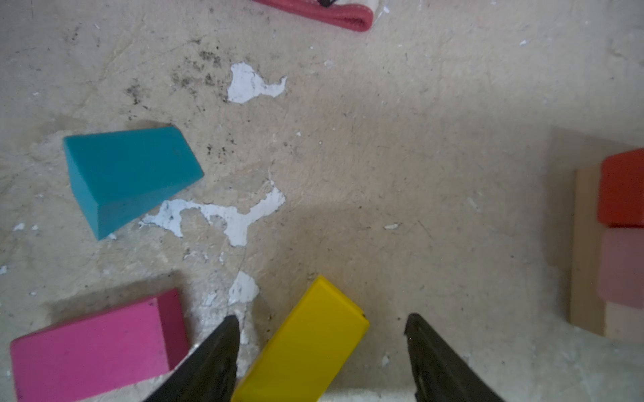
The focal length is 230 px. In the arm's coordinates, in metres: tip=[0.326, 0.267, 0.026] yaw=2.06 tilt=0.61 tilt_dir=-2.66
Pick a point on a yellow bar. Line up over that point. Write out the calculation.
Yellow bar: pixel (306, 351)
Where the gripper would land: (318, 328)
Offset right in the image ≈ -0.006 m
Offset up in the image ≈ -0.008 m
Image right, in the arm's axes = (cos(yaw), sin(yaw)) = (cos(2.06), sin(2.06)) = (-0.470, 0.883)
Image up, in the arm's axes = (-sin(yaw), cos(yaw)) = (-0.883, -0.470)
Move = offset right × image right + offset up × image up = -0.006 × (-0.470, 0.883) + (-0.008) × (-0.883, -0.470) = (0.010, -0.002) m
Goal = tip + move = (0.326, 0.267) + (0.010, -0.002) = (0.336, 0.265) m
Length of the move = √(0.010² + (-0.002)²) = 0.010 m
Lined up before the move (within 0.02 m)? 0.010 < 0.02, so yes
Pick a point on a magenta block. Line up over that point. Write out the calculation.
Magenta block: pixel (91, 344)
Where the gripper would land: (318, 328)
Offset right in the image ≈ -0.093 m
Offset up in the image ≈ -0.004 m
Image right, in the arm's axes = (cos(yaw), sin(yaw)) = (cos(2.06), sin(2.06)) = (-0.470, 0.883)
Image up, in the arm's axes = (-sin(yaw), cos(yaw)) = (-0.883, -0.470)
Move = offset right × image right + offset up × image up = -0.093 × (-0.470, 0.883) + (-0.004) × (-0.883, -0.470) = (0.047, -0.080) m
Goal = tip + move = (0.326, 0.267) + (0.047, -0.080) = (0.373, 0.187) m
Length of the move = √(0.047² + (-0.080)²) = 0.093 m
Lined up before the move (within 0.02 m)? 0.093 ≥ 0.02, so no
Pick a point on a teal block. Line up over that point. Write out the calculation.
Teal block: pixel (128, 170)
Where the gripper would land: (318, 328)
Offset right in the image ≈ -0.078 m
Offset up in the image ≈ 0.062 m
Image right, in the arm's axes = (cos(yaw), sin(yaw)) = (cos(2.06), sin(2.06)) = (-0.470, 0.883)
Image up, in the arm's axes = (-sin(yaw), cos(yaw)) = (-0.883, -0.470)
Move = offset right × image right + offset up × image up = -0.078 × (-0.470, 0.883) + 0.062 × (-0.883, -0.470) = (-0.018, -0.098) m
Goal = tip + move = (0.326, 0.267) + (-0.018, -0.098) = (0.308, 0.169) m
Length of the move = √((-0.018)² + (-0.098)²) = 0.100 m
Lined up before the move (within 0.02 m)? 0.100 ≥ 0.02, so no
